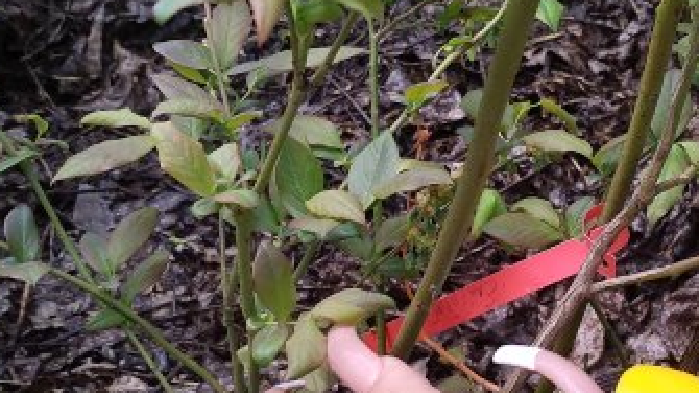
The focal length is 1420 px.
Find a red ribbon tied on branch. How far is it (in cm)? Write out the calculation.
Location: (516, 281)
Edge pixels: (370, 345), (629, 230)
Size in pixels = √((629 − 370)² + (345 − 230)²) = 283 px
True size ≈ 9.1 cm
Depth = focal length × true size / size in pixels = 1420 × 9.1 / 283 = 45.7 cm
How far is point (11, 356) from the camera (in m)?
0.676
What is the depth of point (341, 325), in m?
0.409
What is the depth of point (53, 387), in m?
0.667
